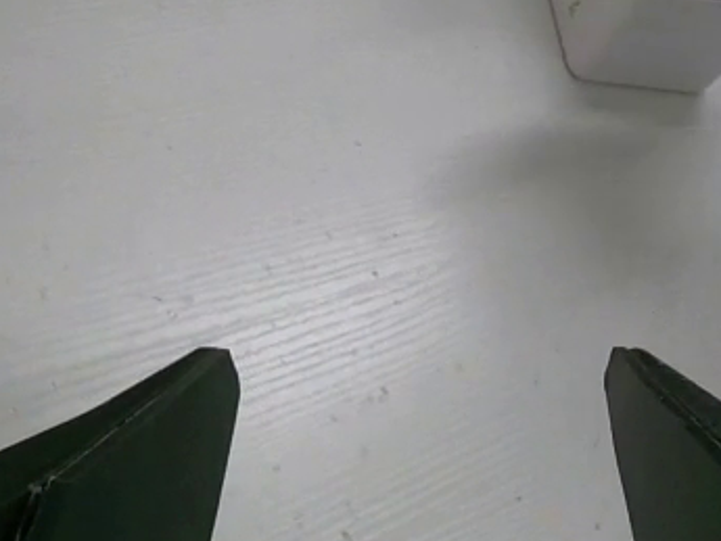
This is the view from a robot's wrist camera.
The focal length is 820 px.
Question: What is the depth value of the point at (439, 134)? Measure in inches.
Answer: 15.2 in

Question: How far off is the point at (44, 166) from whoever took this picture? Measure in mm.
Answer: 328 mm

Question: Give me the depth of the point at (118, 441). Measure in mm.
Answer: 103 mm

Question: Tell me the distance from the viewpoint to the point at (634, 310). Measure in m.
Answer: 0.372 m

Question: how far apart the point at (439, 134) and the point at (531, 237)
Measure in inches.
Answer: 2.6 in

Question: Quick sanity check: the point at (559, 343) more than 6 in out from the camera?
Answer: Yes

